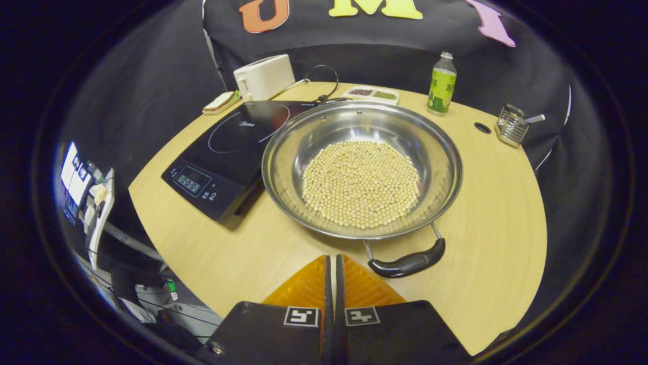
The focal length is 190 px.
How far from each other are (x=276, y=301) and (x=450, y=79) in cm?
54.6

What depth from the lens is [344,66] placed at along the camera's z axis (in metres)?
0.621

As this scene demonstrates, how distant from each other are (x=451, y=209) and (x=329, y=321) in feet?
0.887

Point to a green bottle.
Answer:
(442, 84)

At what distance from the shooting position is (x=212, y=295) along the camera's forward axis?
0.194 metres

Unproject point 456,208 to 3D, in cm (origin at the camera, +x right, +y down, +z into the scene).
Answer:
(21.2, 4.7, 24.0)

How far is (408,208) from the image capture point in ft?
0.794

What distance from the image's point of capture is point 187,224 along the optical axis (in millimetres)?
282

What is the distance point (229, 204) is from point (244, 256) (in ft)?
0.297

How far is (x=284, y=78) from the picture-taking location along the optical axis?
0.592m

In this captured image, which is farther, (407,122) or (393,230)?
(407,122)

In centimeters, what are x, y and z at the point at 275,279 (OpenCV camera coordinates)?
(-6.7, 14.8, 21.4)

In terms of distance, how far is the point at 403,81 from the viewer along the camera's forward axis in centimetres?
58.1

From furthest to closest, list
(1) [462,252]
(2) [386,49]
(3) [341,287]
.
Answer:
(2) [386,49] > (1) [462,252] > (3) [341,287]

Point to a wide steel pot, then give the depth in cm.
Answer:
(362, 169), 29.7 cm

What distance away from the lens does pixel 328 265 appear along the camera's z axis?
0.398ft

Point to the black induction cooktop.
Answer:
[231, 149]

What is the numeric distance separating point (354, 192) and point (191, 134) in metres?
0.609

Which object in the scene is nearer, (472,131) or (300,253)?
(300,253)

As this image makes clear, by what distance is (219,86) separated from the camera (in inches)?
31.92

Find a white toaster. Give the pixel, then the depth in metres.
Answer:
(264, 77), 0.499 metres

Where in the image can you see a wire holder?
[512,125]

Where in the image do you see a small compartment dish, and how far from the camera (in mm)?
(370,94), 495 mm
